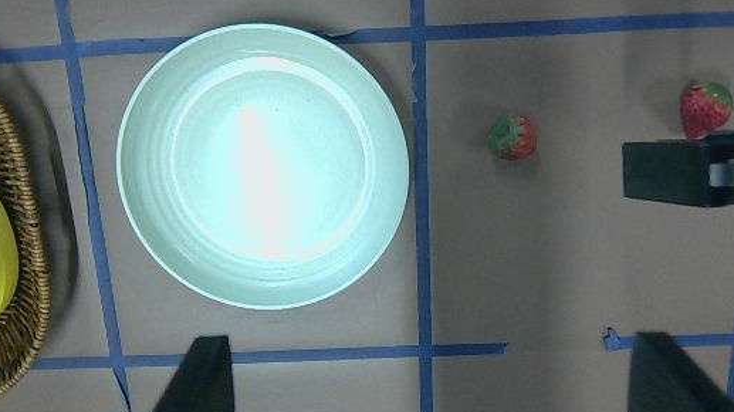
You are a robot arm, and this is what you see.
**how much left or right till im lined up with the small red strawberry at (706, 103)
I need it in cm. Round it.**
19 cm to the right

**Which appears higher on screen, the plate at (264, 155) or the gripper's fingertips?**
The plate at (264, 155)

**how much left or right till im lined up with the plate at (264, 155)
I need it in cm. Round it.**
10 cm to the left

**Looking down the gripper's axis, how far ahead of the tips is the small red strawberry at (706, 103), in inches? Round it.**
About 12 in

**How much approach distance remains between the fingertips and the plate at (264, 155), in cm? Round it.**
About 31 cm

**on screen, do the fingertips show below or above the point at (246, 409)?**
Above

